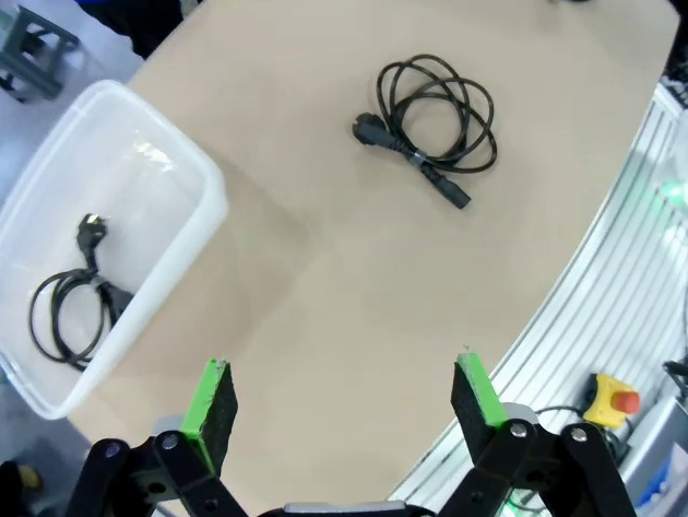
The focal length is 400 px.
| range to pixel 312,362 (cm) | 43.3 |
| Euclidean pixel 224,418–pixel 402,243 (cm) | 34.0 |
| camera range to pixel 26,225 (cm) | 36.1 |
| pixel 402,243 z-depth (cm) | 43.8 |
